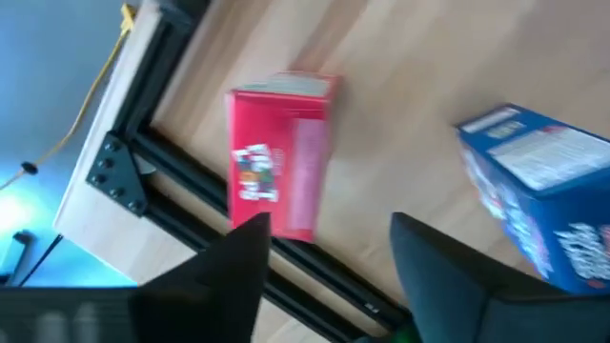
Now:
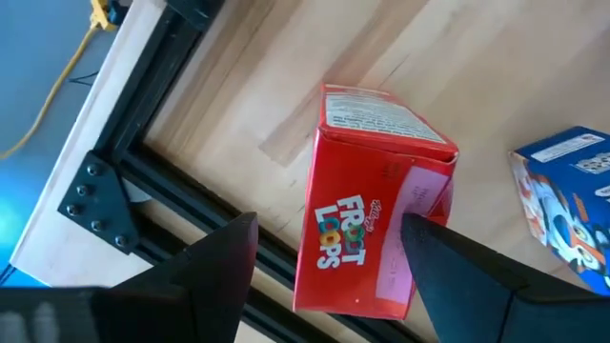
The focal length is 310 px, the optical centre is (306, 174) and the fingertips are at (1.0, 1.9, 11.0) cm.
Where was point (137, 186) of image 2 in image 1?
[145, 159]
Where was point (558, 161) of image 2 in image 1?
[481, 132]
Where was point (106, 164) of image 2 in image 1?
[121, 142]
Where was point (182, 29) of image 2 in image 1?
[173, 34]
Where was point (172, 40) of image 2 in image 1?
[165, 45]
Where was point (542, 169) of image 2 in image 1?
[468, 138]
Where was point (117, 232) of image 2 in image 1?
[131, 198]
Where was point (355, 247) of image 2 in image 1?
[269, 187]
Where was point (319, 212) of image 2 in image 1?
[237, 154]
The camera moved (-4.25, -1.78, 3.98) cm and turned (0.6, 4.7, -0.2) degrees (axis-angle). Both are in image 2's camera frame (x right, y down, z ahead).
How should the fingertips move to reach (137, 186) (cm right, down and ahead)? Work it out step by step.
Match in image 1: (145, 159)
Lens distortion: small
Without the rotation = (145, 159) rotated by (-0.6, -4.7, 0.2) degrees = (111, 161)
Parallax in x = 111 - 137 = -26 px
Pixels from centre = 111 - 306 = -195 px
Depth = (focal length * move right - pixels from centre * move ahead) / parallax = (310 * (-4.25) - (-195) * 3.98) / (-26) = (-1317.5 - (-776.1)) / (-26) = -541.4 / (-26) = 20.8 cm
Right of the camera = (x - centre x) * depth / focal length = (137 - 306) * 20.8 / 310 = -11.3 cm
Down from the camera = (y - centre y) * depth / focal length = (186 - 174) * 20.8 / 310 = 0.8 cm
Offset = (right, down, depth) - fingertips = (-11.3, 0.8, 20.8) - (1.0, 1.9, 11.0) = (-12.3, -1.1, 9.8) cm
Between the fingers? no
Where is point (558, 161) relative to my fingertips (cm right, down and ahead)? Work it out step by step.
Match in image 1: (481, 132)
Lens distortion: small
Without the rotation = (481, 132) rotated by (-0.6, -4.7, 0.2) degrees = (449, 138)
Parallax in x = 449 - 558 = -109 px
Pixels from centre = 449 - 306 = 143 px
Depth = (focal length * move right - pixels from centre * move ahead) / parallax = (310 * (-4.25) - 143 * 3.98) / (-109) = (-1317.5 - 569.14) / (-109) = -1886.64 / (-109) = 17.3 cm
Right of the camera = (x - centre x) * depth / focal length = (558 - 306) * 17.3 / 310 = 14.1 cm
Down from the camera = (y - centre y) * depth / focal length = (161 - 174) * 17.3 / 310 = -0.7 cm
Offset = (right, down, depth) - fingertips = (14.1, -0.7, 17.3) - (1.0, 1.9, 11.0) = (13.1, -2.6, 6.3) cm
Between the fingers? no
